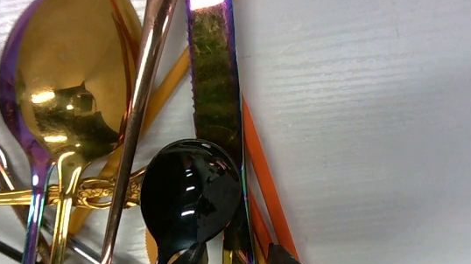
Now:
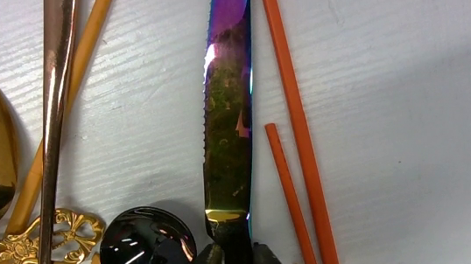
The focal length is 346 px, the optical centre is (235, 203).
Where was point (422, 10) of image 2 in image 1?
out of view
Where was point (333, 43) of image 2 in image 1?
[467, 32]
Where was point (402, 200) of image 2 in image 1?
out of view
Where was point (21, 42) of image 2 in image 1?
out of view
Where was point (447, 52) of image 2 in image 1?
out of view
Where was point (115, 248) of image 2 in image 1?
moved
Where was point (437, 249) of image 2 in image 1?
out of view
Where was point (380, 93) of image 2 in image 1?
out of view
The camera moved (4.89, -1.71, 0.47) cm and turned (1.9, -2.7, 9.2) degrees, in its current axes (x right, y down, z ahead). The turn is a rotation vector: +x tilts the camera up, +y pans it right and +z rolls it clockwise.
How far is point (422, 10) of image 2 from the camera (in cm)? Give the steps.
Same point in image 1: out of view, so can't triangulate
Depth ≈ 12.4 cm
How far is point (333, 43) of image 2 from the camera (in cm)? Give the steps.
Same point in image 1: (467, 32)
Lens distortion: small
With the camera's turn undone = (467, 32) rotated by (-1.9, 2.7, -9.2) degrees = (457, 5)
Shift in x = 457 - 333 = 124 px
Pixels from centre = 457 - 235 = 222 px
Depth = (focal length × move right - pixels from centre × move ahead) / shift = (346 × 4.89 - 222 × 0.47) / 124 = (1691.94 - 104.34) / 124 = 1587.6 / 124 = 12.8 cm
